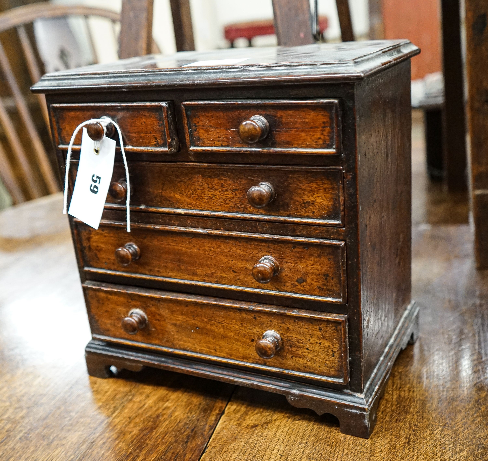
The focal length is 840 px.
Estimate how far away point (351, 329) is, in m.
0.651
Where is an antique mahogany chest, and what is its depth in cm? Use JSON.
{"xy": [253, 219], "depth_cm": 65.4}
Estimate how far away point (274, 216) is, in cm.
64.4
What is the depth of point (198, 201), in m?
0.673
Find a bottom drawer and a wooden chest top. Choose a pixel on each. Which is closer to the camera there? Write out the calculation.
Bottom drawer: at (222, 330), depth ≈ 70.3 cm
Wooden chest top: at (237, 66), depth ≈ 62.3 cm
Comparison: 62.3 < 70.3
Closer: wooden chest top
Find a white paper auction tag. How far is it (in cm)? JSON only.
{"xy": [92, 180], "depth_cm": 68.4}
